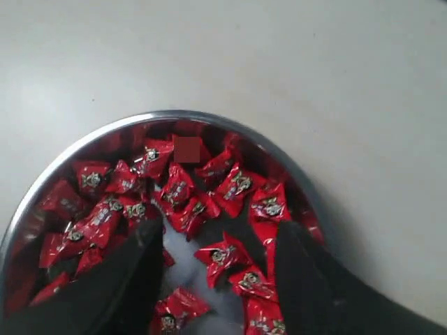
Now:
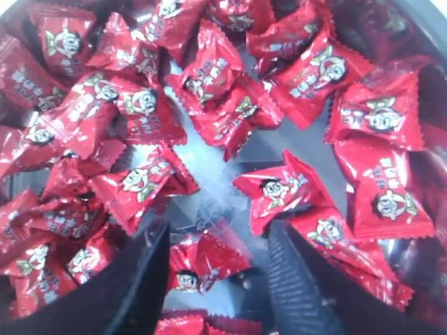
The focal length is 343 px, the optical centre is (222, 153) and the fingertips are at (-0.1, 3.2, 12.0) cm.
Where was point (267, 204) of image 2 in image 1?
[215, 266]
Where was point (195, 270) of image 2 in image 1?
[172, 313]
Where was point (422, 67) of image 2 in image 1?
[285, 179]
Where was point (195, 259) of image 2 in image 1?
[172, 306]
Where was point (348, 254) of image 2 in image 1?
[262, 291]
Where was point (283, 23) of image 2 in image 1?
[215, 160]
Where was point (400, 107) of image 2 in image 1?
[279, 202]
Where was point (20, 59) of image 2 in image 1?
[66, 191]
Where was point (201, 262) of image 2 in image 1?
[176, 307]
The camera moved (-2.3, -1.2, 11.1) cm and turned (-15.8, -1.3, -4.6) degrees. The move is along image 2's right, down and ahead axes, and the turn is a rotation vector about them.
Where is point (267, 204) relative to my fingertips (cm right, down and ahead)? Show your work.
In image 1: (215, 266)
Lens distortion: small
With the camera's turn undone = (215, 266) rotated by (15.8, 1.3, 4.6) degrees = (218, 167)
Parallax in x = 218 - 267 = -49 px
Pixels from centre = 218 - 222 = -4 px
Depth = (focal length * move right - pixels from centre * move ahead) / parallax = (343 * (-2.3) - (-4) * 11.1) / (-49) = (-788.9 - (-44.4)) / (-49) = -744.5 / (-49) = 15.2 cm
Right of the camera = (x - centre x) * depth / focal length = (267 - 222) * 15.2 / 343 = 2.0 cm
Down from the camera = (y - centre y) * depth / focal length = (204 - 153) * 15.2 / 343 = 2.3 cm
Offset = (right, down, depth) - fingertips = (2.0, 2.3, 15.2) - (-0.1, 3.2, 12.0) = (2.1, -0.9, 3.2) cm
Between the fingers? no
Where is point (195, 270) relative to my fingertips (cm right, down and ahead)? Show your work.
In image 1: (172, 313)
Lens distortion: small
With the camera's turn undone = (172, 313) rotated by (15.8, 1.3, 4.6) degrees = (176, 205)
Parallax in y = 205 - 270 = -65 px
Pixels from centre = 205 - 153 = 52 px
Depth = (focal length * move down - pixels from centre * move ahead) / parallax = (343 * (-1.2) - 52 * 11.1) / (-65) = (-411.6 - 577.2) / (-65) = -988.8 / (-65) = 15.2 cm
Right of the camera = (x - centre x) * depth / focal length = (195 - 222) * 15.2 / 343 = -1.2 cm
Down from the camera = (y - centre y) * depth / focal length = (270 - 153) * 15.2 / 343 = 5.2 cm
Offset = (right, down, depth) - fingertips = (-1.2, 5.2, 15.2) - (-0.1, 3.2, 12.0) = (-1.1, 2.0, 3.2) cm
Between the fingers? no
